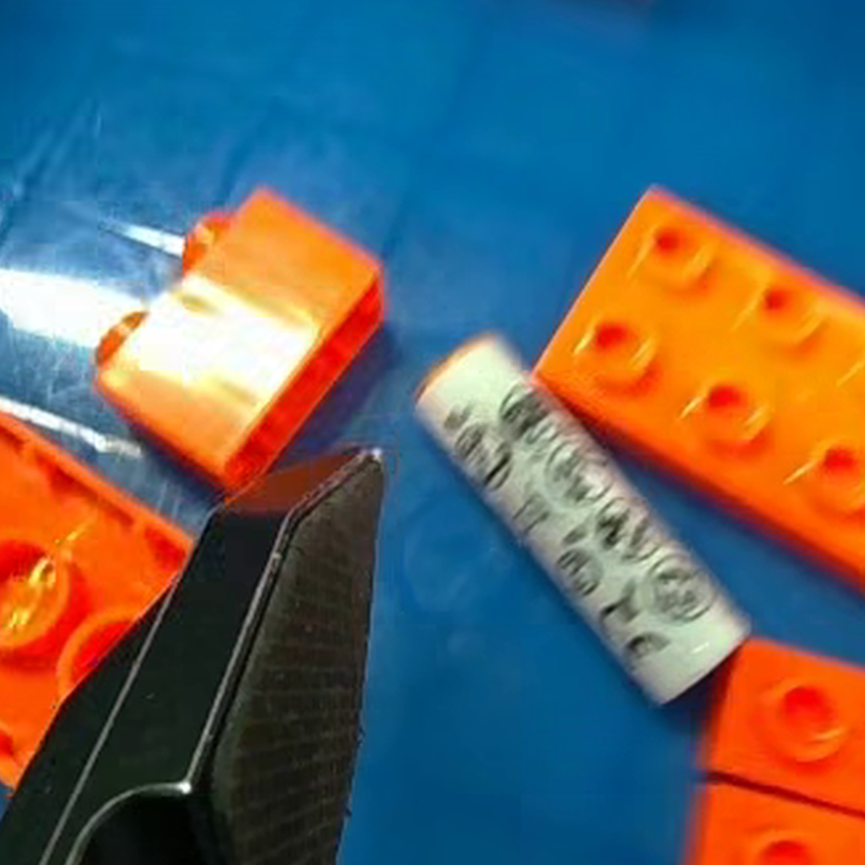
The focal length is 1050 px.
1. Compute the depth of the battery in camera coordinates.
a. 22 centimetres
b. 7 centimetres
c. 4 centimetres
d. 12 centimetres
d.
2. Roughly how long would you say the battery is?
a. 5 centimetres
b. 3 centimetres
a.
